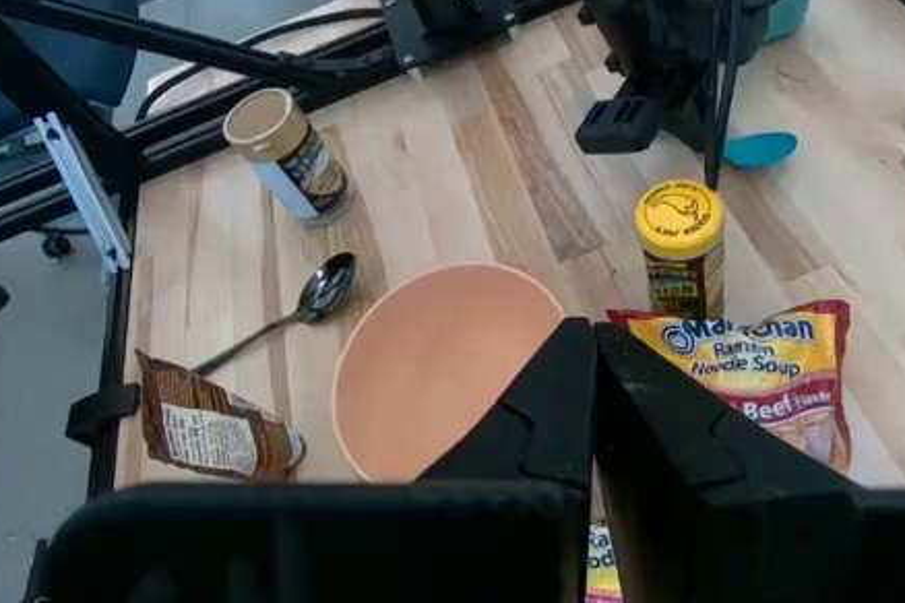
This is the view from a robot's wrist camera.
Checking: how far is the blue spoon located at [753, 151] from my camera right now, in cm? ~51.5 cm
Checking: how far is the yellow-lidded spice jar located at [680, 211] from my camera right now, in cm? ~37.3 cm
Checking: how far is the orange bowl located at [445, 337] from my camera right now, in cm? ~45.5 cm
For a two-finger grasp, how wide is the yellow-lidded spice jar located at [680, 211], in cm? ~4.4 cm
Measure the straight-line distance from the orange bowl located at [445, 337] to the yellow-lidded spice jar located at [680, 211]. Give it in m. ~0.183 m
